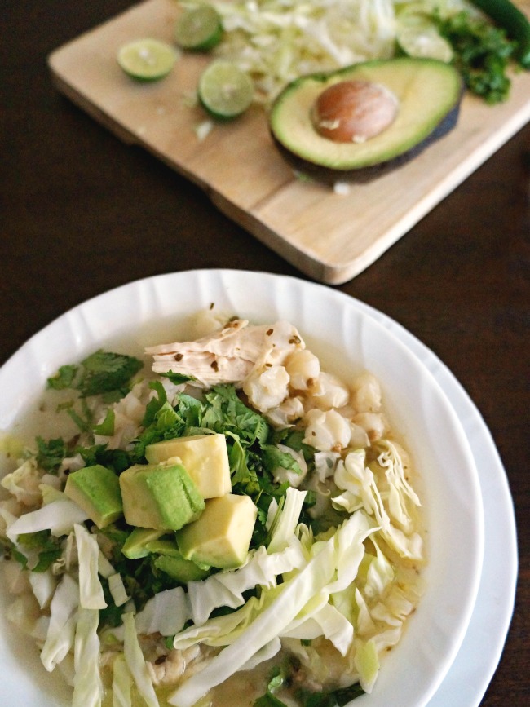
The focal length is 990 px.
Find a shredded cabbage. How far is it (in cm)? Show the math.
Pixel: (89, 570)
Opposite edges: (82, 525), (94, 608)
Apparent span = √((94 - 82)² + (608 - 525)²) = 84 px
Actual span ≈ 3.1 cm
Depth = focal length · actual span / apparent span = 990 · 3.1 / 84 = 36.5 cm
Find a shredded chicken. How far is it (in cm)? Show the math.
Pixel: (227, 351)
Opposite edges: (153, 366), (300, 338)
Apparent span = √((300 - 153)² + (366 - 338)²) = 150 px
Actual span ≈ 5.9 cm
Depth = focal length · actual span / apparent span = 990 · 5.9 / 150 = 38.9 cm
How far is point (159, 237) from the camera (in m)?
0.49
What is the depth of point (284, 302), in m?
0.41
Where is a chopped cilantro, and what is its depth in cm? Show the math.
Pixel: (98, 374)
Opposite edges: (48, 382), (142, 366)
Apparent span = √((142 - 48)² + (382 - 366)²) = 95 px
Actual span ≈ 3.9 cm
Depth = focal length · actual span / apparent span = 990 · 3.9 / 95 = 40.6 cm
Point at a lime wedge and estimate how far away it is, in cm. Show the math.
Pixel: (147, 59)
Opposite edges: (117, 59), (176, 59)
Apparent span = 176 - 117 = 59 px
Actual span ≈ 3.2 cm
Depth = focal length · actual span / apparent span = 990 · 3.2 / 59 = 53.7 cm
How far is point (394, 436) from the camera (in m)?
0.40
